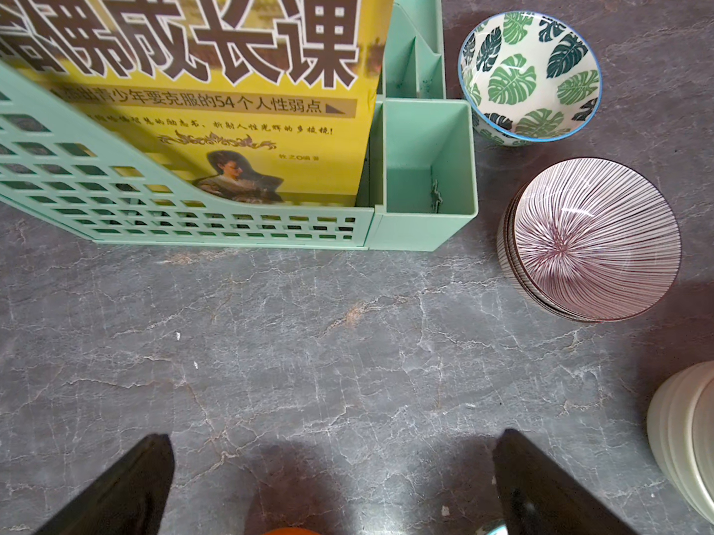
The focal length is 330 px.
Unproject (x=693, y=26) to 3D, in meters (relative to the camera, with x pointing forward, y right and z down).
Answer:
(0.386, 0.364, -0.247)

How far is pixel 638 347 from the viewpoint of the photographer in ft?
1.041

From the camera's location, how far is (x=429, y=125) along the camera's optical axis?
26.8 cm

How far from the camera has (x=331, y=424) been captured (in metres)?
0.283

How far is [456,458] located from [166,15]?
0.323 m

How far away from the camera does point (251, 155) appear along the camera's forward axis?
0.628 ft

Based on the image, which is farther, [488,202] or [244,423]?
[488,202]

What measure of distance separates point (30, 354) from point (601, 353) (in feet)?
1.637

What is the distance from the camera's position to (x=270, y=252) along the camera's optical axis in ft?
1.000

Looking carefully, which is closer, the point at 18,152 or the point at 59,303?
the point at 18,152

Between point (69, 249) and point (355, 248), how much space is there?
0.869 ft

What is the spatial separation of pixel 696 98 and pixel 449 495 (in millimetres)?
445

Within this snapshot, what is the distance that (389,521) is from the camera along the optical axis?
0.273 meters

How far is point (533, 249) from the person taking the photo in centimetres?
29.5

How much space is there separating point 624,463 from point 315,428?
0.256 m

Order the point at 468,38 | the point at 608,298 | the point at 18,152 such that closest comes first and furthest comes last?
the point at 18,152 < the point at 608,298 < the point at 468,38

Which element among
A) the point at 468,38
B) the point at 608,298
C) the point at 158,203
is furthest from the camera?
the point at 468,38

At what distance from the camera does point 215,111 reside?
0.152m

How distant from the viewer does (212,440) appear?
10.71 inches

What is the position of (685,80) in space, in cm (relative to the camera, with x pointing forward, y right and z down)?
(37.3, 34.2, -18.4)

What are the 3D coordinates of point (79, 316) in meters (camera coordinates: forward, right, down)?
(0.280, -0.247, 0.040)

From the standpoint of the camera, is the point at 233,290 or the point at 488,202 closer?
the point at 233,290

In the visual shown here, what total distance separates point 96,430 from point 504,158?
0.434m
